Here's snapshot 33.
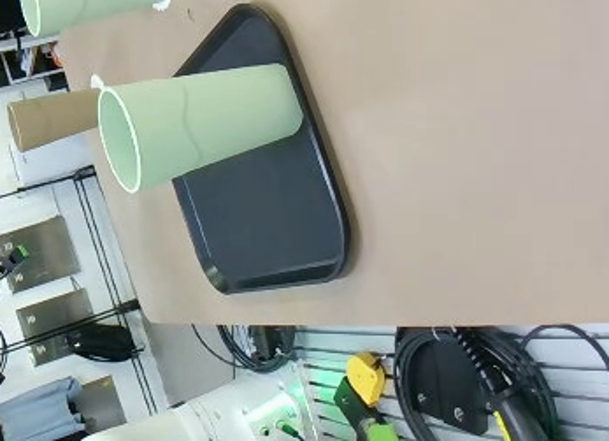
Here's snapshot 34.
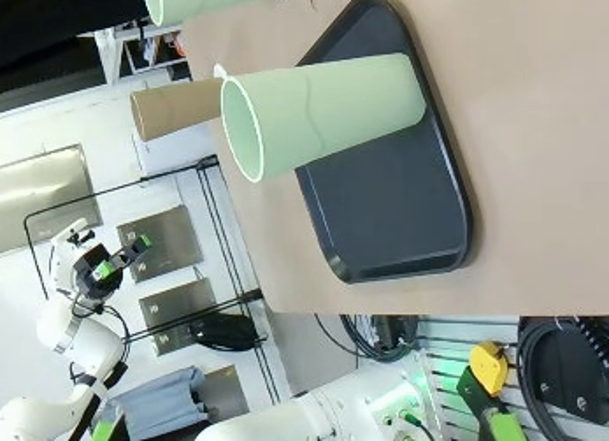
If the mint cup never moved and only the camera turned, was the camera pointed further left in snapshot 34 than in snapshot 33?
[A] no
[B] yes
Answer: [B] yes
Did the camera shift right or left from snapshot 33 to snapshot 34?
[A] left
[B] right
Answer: [A] left
